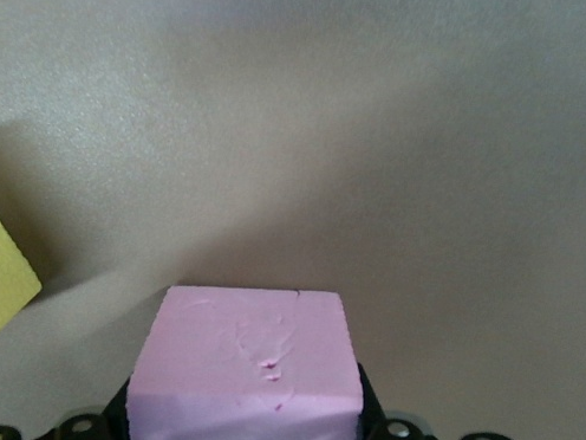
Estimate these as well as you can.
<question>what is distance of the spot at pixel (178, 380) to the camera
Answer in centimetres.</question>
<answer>It's about 11.9 centimetres away.</answer>
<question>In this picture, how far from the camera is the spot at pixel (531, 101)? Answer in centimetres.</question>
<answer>I'd say 16.1 centimetres.</answer>
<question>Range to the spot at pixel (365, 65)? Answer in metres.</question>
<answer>0.154 metres.</answer>
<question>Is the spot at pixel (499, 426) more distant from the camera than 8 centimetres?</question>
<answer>Yes</answer>
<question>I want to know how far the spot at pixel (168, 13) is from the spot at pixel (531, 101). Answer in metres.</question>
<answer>They're about 0.126 metres apart.</answer>
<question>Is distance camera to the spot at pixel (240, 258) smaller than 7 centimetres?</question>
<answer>No</answer>
